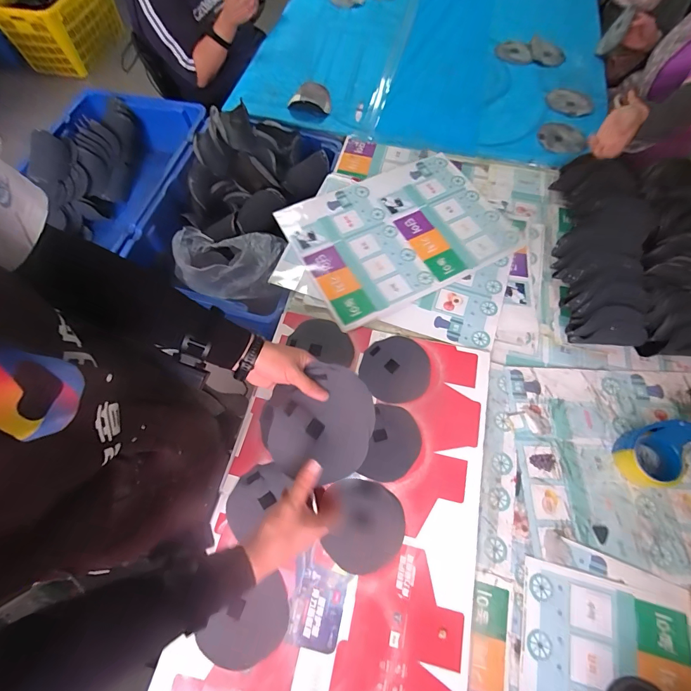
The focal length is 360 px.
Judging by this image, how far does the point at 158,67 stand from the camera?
140.9cm

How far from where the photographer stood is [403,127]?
1.22m

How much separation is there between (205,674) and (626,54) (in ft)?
8.86

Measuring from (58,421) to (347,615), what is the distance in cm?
54.0

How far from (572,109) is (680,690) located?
1.51 meters

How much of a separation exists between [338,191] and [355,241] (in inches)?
6.62

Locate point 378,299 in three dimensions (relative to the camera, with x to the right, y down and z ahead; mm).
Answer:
(77, -108, 838)

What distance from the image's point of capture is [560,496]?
680 millimetres

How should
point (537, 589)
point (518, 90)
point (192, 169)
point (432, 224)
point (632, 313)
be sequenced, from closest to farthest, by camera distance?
point (537, 589) → point (632, 313) → point (432, 224) → point (192, 169) → point (518, 90)

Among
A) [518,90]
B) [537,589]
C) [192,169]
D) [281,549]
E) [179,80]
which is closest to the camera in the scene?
[281,549]

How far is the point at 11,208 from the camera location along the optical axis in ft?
1.04

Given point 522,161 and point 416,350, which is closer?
point 416,350

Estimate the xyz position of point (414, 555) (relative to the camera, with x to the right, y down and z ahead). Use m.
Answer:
(0.121, 0.366, 0.624)

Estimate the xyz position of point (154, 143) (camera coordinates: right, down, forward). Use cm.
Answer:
(-71.9, -75.9, 134.3)

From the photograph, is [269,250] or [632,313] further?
[269,250]

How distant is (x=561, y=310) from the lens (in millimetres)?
823

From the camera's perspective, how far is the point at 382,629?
1.904 feet

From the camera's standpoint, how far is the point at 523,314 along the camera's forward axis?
0.84 m

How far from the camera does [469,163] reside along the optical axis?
1.06 m

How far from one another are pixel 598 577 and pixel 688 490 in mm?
267

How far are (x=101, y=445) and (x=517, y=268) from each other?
0.91 meters

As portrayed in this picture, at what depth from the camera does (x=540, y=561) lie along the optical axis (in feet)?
2.06

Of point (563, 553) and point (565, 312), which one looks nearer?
point (563, 553)
